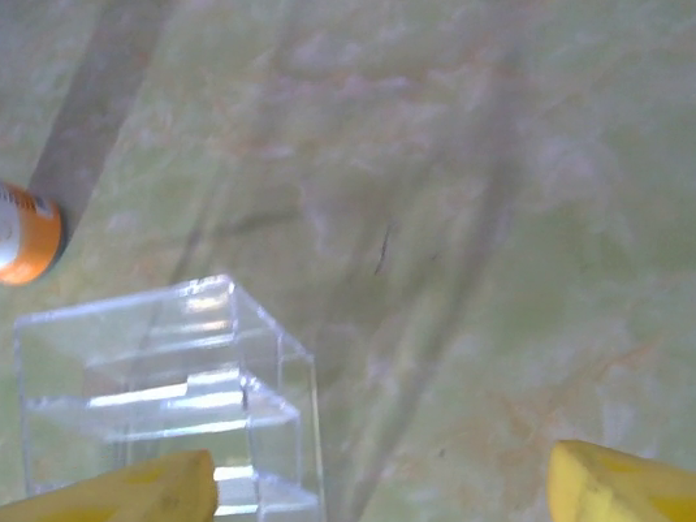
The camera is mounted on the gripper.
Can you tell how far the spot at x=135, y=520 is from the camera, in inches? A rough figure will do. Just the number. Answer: 3
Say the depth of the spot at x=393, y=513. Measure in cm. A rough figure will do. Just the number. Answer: 20
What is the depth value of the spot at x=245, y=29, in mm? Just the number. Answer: 300
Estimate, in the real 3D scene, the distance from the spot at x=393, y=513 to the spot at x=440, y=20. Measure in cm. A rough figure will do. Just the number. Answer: 23
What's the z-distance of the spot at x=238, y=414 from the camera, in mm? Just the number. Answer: 236
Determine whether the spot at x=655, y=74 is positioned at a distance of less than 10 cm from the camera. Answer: Nope
